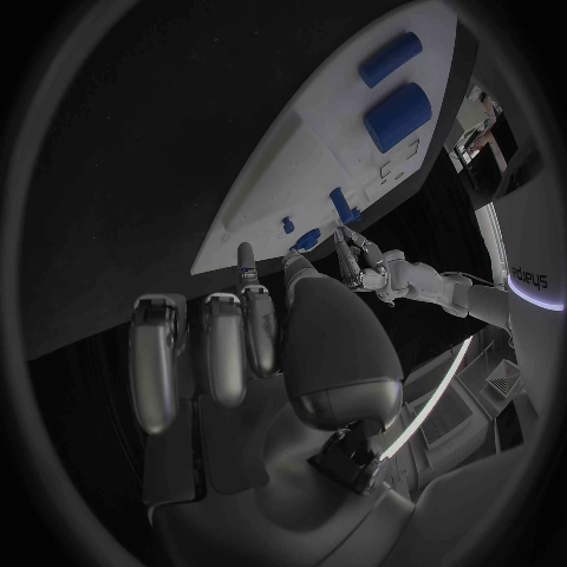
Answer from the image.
**Question:** How far is the surface at (305, 167) from where the picture was taken (centimetres)? No need to be exact.
**Answer:** In this image, the depth of the surface at (305, 167) is roughly 12 cm.

**Question:** What's the depth to the surface at (313, 184) (centimetres)? No need to be exact.
**Answer:** The surface at (313, 184) is at a depth of 15 cm.

**Question:** How far away from the viewer does the surface at (331, 196) sit (centimetres)? No need to be exact.
**Answer:** From where the picture was taken, the surface at (331, 196) is about 18 cm away.

